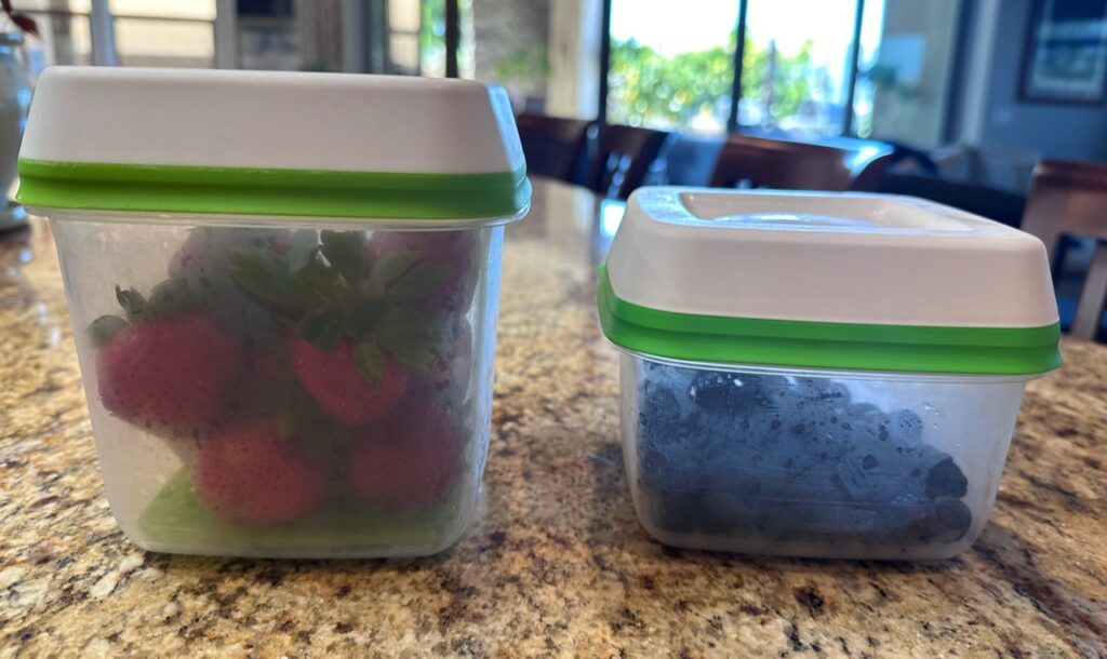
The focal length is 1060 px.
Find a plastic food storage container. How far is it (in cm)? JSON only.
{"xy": [280, 298], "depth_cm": 36.1}
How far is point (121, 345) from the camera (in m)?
0.367
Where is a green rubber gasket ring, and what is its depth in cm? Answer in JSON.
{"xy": [827, 343], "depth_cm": 37.2}
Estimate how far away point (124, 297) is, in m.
0.364
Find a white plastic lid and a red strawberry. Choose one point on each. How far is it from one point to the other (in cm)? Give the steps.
White plastic lid: pixel (272, 143), depth ≈ 34.3 cm
Red strawberry: pixel (169, 373), depth ≈ 36.7 cm
Gap in the image plane ≈ 8.6 cm
Depth gap = 36.7 − 34.3 = 2.4 cm
Total distance = √(gap in the image plane² + depth gap²) = √(8.6² + 2.4²) = 8.9 cm
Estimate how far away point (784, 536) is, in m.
0.415
